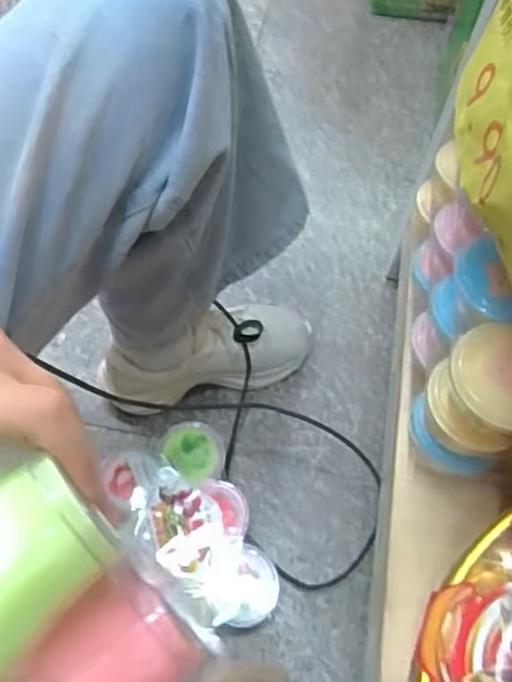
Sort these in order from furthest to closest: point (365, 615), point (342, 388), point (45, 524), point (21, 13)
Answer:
point (342, 388) → point (365, 615) → point (21, 13) → point (45, 524)

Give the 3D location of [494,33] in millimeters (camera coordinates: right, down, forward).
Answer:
(157, -202, 424)

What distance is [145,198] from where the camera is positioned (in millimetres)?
434

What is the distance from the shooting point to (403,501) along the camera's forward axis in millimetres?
567

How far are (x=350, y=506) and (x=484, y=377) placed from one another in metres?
0.323

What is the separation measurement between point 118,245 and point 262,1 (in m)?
0.812

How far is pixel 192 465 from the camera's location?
679 mm

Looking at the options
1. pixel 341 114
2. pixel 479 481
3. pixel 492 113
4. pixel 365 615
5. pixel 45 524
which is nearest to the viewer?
pixel 45 524

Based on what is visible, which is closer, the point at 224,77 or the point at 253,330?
the point at 224,77

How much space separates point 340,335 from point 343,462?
0.161m

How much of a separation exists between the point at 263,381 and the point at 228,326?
0.096m

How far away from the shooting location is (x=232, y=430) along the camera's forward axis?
754 millimetres

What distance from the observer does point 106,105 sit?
0.378 meters

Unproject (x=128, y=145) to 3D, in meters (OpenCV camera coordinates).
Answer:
(-0.079, -0.121, 0.395)

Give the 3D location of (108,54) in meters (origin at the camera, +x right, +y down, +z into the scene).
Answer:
(-0.086, -0.167, 0.367)

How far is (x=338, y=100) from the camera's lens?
3.280ft

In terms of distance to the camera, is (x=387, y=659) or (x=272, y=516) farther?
(x=272, y=516)

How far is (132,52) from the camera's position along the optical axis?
0.368 meters

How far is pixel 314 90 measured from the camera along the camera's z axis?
1.005m

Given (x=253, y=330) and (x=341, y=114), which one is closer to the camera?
(x=253, y=330)

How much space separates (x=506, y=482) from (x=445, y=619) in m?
0.156

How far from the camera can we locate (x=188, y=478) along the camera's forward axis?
673 mm

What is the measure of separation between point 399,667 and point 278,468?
258mm
